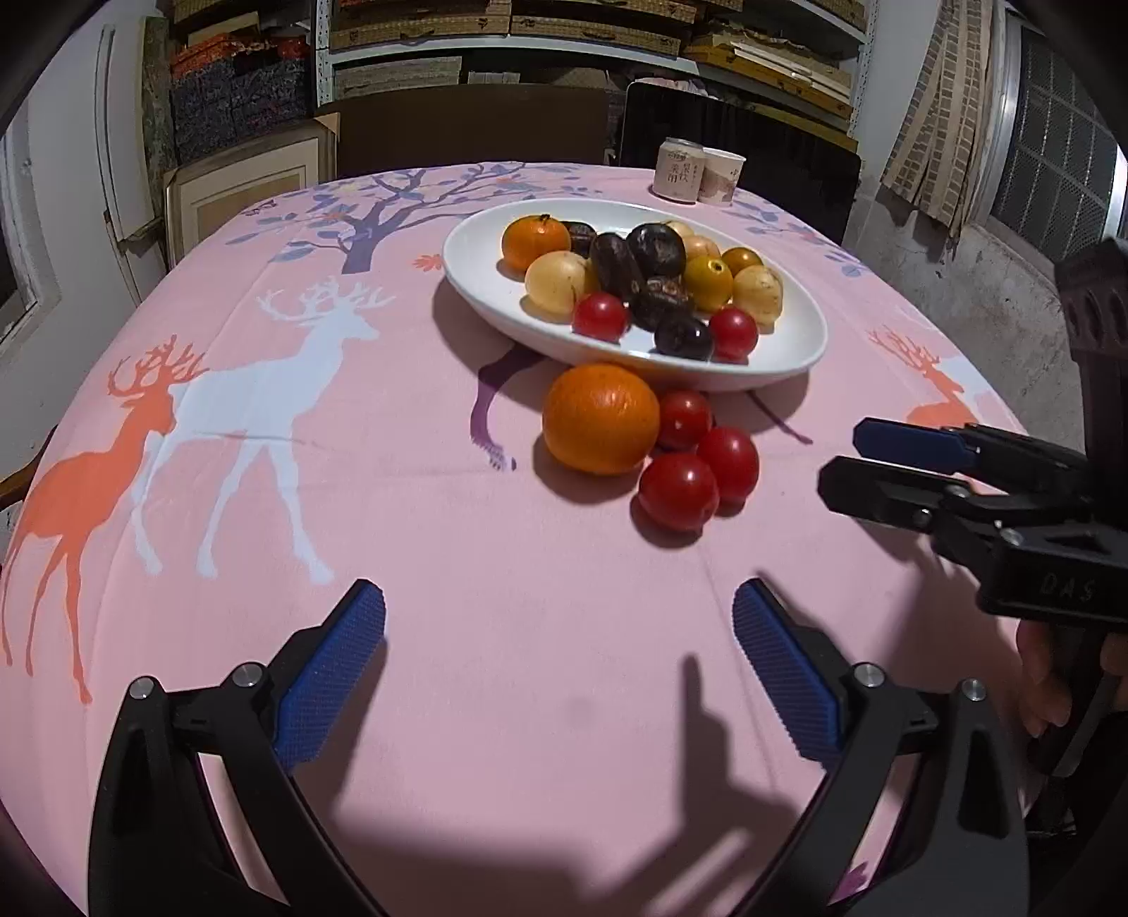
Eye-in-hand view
If the paper cup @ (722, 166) and the orange fruit @ (601, 412) swapped places, would the paper cup end up closer to the camera than it is now?
=> Yes
Moving the orange fruit @ (601, 412) and the small brown-green round fruit @ (706, 278) only sideways so that one eclipses the other as seen from the camera, which gets eclipsed, the orange fruit @ (601, 412) or the small brown-green round fruit @ (706, 278)?
=> The small brown-green round fruit
If you slide a sheet of paper up over the printed photo from its bottom edge, which of the orange fruit @ (601, 412) or the paper cup gets hidden first?
=> The orange fruit
